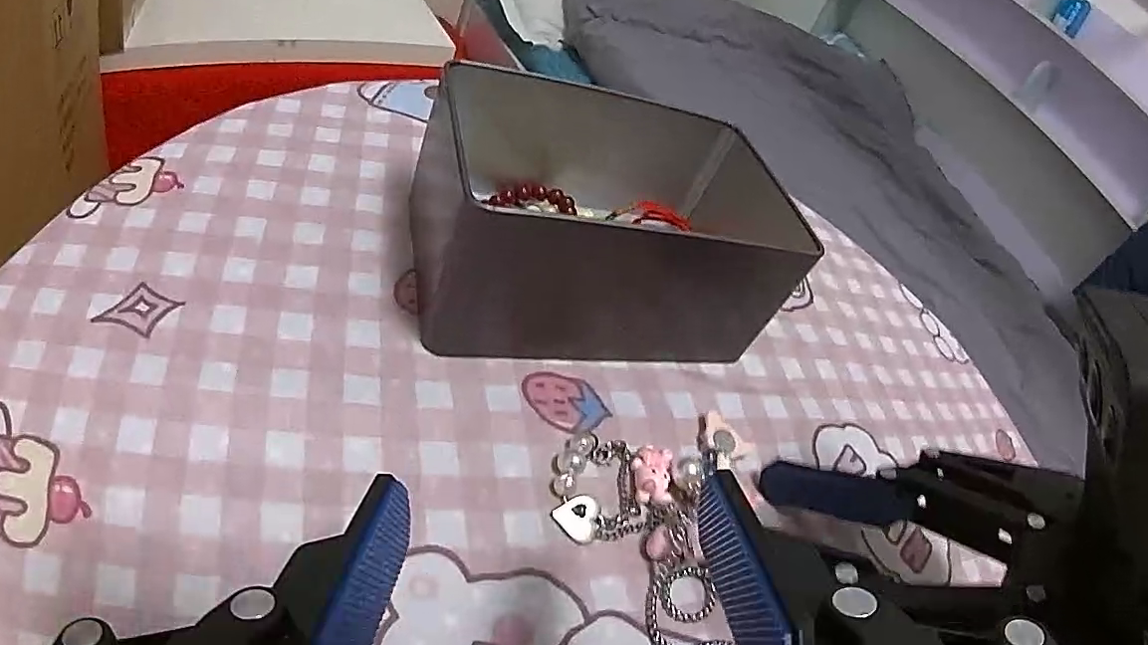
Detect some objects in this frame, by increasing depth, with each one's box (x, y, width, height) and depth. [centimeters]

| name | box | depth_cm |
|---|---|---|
| gray rectangular box | [410, 63, 413, 299] | 19.2 |
| red bead bracelet | [485, 182, 91, 33] | 27.8 |

